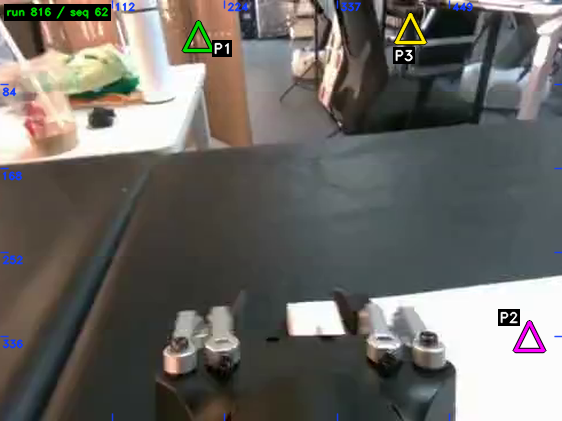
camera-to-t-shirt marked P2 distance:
23.6 cm
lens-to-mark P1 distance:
211.7 cm
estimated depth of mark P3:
214.4 cm
